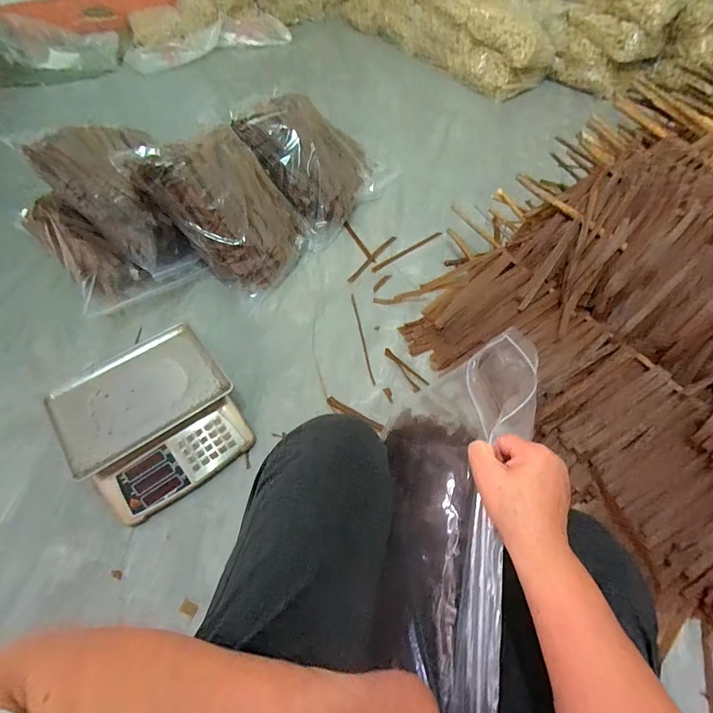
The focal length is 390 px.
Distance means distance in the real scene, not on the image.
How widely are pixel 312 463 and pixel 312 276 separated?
837 millimetres

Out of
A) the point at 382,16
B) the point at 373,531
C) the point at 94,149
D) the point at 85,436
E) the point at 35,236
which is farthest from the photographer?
the point at 382,16

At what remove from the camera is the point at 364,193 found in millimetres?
1370

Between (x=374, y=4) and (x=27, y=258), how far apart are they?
7.377 ft

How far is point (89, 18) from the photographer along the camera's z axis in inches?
78.07

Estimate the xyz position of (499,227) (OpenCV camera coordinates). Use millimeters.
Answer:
(440, -395, 1193)

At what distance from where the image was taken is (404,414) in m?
0.559

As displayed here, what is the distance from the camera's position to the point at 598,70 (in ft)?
6.044

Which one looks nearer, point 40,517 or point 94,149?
point 40,517

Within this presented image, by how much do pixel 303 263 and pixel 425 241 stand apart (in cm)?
40.9

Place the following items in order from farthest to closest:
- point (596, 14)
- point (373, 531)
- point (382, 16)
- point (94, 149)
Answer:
point (382, 16) > point (596, 14) > point (94, 149) > point (373, 531)

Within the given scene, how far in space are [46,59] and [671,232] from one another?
2.754 m

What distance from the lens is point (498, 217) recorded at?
46.83 inches

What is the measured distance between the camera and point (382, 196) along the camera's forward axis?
1.398 meters

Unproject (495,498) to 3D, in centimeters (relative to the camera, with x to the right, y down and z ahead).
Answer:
(11.7, 12.0, 32.8)

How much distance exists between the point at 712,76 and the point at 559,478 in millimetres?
1491

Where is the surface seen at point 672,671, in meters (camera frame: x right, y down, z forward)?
(0.561, 0.558, 0.688)

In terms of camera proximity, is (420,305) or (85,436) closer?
(85,436)

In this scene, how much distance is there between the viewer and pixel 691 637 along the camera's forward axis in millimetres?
706

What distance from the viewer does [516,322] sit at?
3.320 feet

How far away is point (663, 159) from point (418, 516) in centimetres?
109.2

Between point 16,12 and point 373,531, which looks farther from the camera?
point 16,12

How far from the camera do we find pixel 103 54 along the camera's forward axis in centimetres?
205.4
